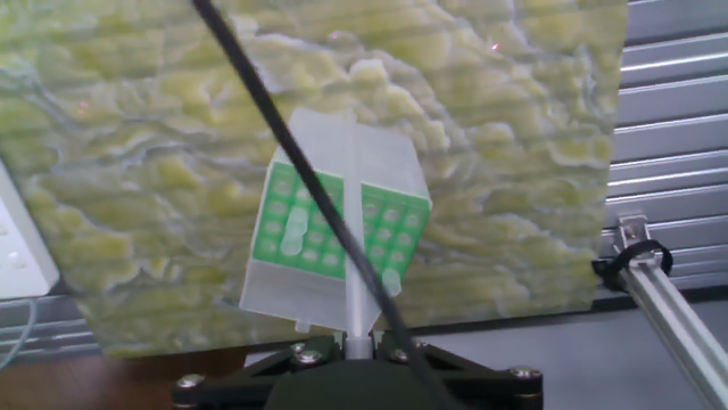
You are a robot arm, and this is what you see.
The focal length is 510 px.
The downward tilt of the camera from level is 59 degrees.
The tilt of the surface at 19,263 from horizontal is 5 degrees.
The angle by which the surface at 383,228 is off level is 4 degrees.
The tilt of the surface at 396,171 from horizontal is 88 degrees.
